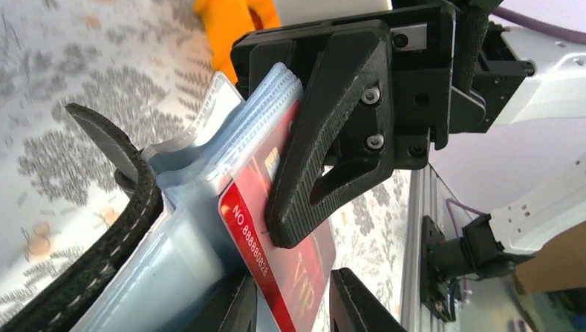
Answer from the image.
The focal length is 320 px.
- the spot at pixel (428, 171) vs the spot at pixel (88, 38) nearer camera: The spot at pixel (88, 38)
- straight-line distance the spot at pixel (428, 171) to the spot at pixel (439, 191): 0.05 m
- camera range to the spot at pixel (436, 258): 0.56 m
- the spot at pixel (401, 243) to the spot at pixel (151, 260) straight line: 0.54 m
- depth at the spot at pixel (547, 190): 0.41 m
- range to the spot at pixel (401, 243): 0.55 m
